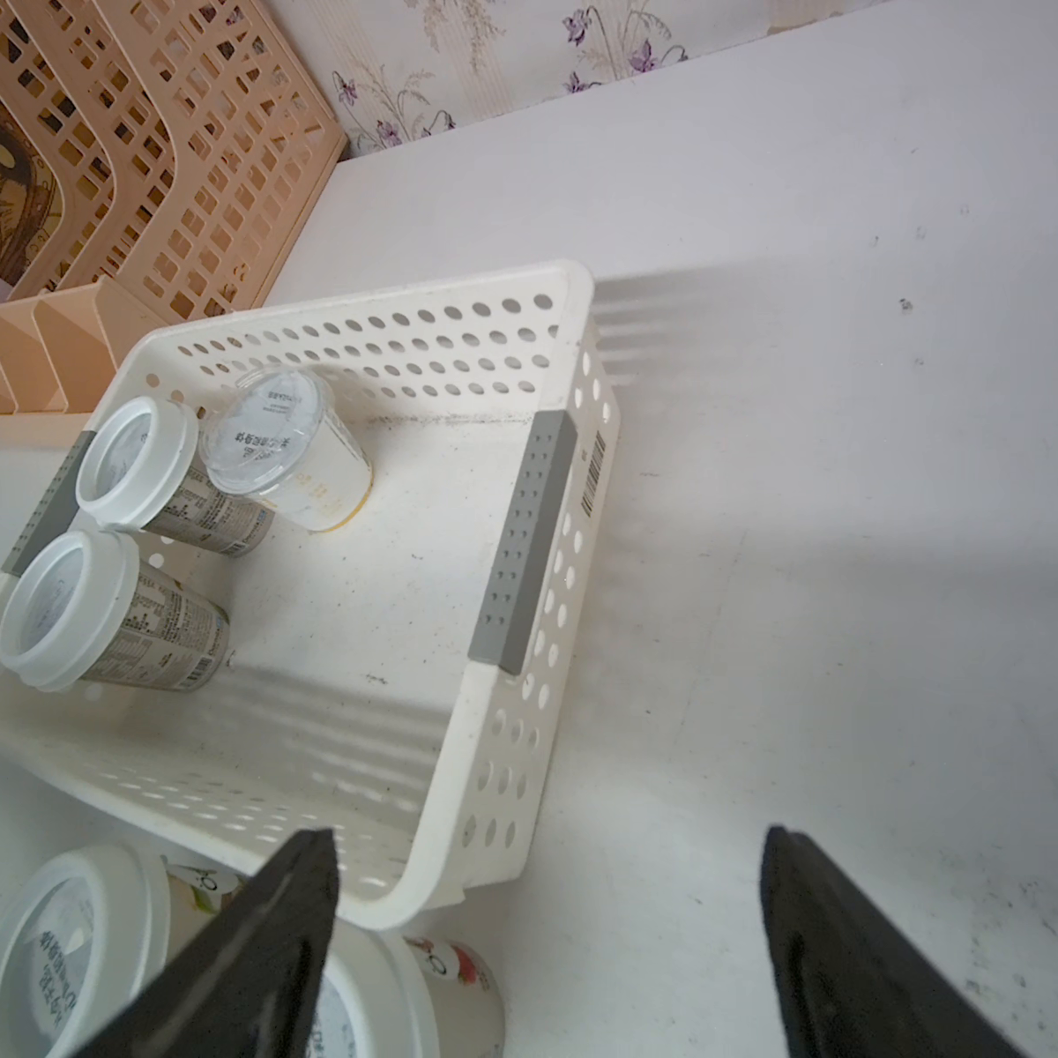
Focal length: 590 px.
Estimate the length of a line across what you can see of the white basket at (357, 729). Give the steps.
Real size ≈ 21.7 cm
Opposite edges: (197, 850), (454, 281)
Size in pixels = √((454 − 197)² + (850 − 281)²) = 624 px
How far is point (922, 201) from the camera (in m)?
0.274
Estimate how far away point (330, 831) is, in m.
0.095
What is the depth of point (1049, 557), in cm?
19.5
